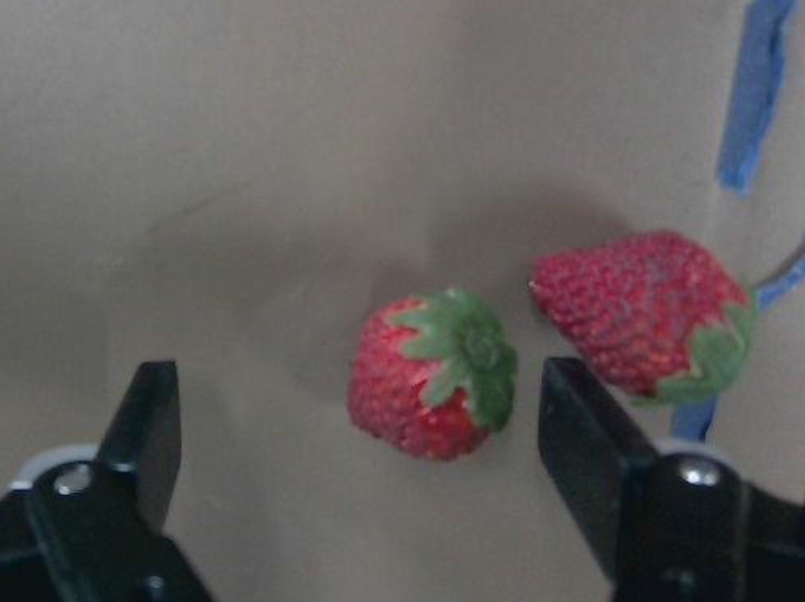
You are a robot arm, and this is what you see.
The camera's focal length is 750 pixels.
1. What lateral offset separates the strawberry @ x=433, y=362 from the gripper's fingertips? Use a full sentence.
I need to move sideways to line up with the strawberry @ x=433, y=362, and the move is 11 millimetres to the right.
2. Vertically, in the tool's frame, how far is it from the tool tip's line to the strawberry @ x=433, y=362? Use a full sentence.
For the arm to point straight at the strawberry @ x=433, y=362, its up/down shift in the gripper's own frame is 19 millimetres up.
